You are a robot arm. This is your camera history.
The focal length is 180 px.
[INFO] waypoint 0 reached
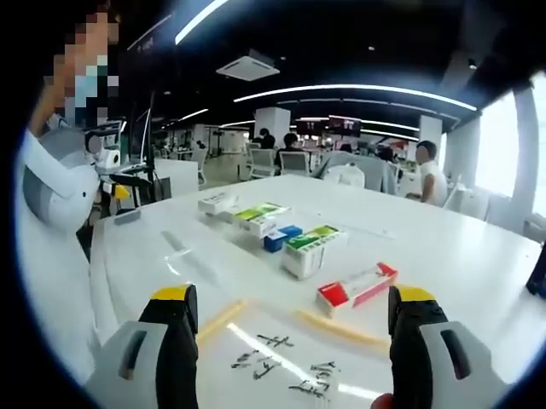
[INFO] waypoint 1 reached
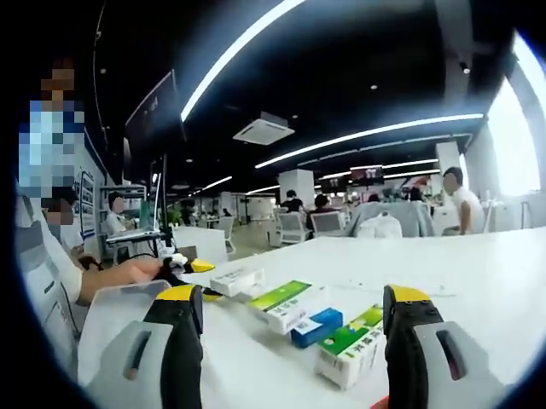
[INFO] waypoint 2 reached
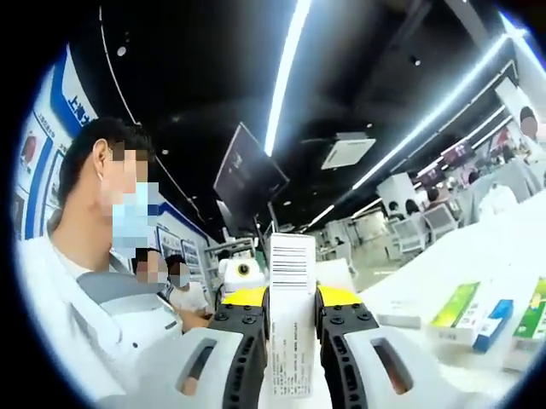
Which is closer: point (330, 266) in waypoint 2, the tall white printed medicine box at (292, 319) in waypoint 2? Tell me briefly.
Should be the tall white printed medicine box at (292, 319) in waypoint 2.
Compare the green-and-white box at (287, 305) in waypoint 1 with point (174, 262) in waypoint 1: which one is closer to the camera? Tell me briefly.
It's the green-and-white box at (287, 305) in waypoint 1.
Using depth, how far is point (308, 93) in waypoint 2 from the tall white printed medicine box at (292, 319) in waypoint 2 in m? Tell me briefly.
Roughly 2.54 meters in a straight line.
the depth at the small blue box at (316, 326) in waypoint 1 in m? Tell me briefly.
0.21 meters from the camera.
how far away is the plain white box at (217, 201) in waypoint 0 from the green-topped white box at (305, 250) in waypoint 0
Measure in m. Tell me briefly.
~0.29 meters
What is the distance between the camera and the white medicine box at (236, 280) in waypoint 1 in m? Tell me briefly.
The camera is 0.35 meters from the white medicine box at (236, 280) in waypoint 1.
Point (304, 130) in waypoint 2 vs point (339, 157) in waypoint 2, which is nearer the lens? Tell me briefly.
Should be point (304, 130) in waypoint 2.
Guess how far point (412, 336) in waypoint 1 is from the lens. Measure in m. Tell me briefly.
About 0.05 meters from the camera.
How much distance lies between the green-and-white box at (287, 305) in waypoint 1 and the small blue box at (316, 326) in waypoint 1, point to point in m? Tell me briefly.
I'd say 0.05 meters.
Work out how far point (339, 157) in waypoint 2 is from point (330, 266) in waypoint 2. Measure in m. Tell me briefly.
About 2.41 meters apart.
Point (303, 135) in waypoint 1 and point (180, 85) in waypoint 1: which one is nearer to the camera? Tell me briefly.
Point (180, 85) in waypoint 1.
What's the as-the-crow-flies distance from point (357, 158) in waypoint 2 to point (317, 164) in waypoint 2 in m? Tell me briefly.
It comes to 0.96 meters.
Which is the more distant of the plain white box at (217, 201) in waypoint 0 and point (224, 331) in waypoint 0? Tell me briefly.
It's the plain white box at (217, 201) in waypoint 0.
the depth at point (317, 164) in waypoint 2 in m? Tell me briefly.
Roughly 3.70 meters.
